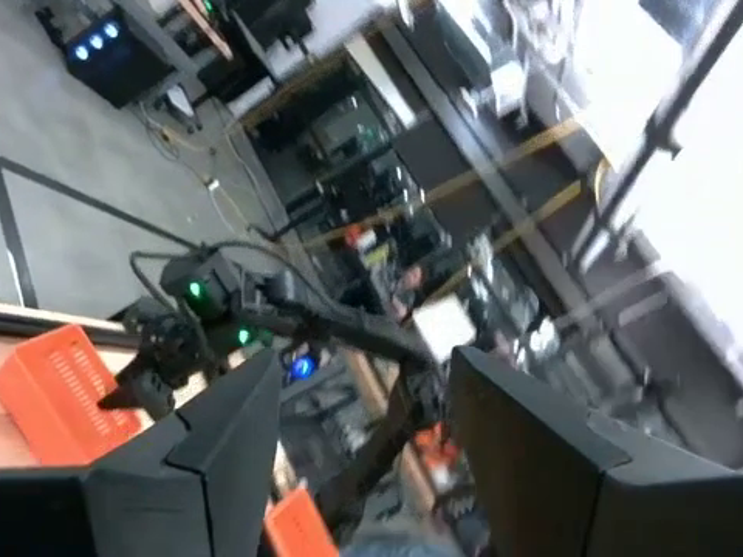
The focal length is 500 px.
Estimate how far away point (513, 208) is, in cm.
482.7
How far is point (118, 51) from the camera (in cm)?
313.6
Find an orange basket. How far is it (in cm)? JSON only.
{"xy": [51, 381], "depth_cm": 57.4}
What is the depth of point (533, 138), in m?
4.790
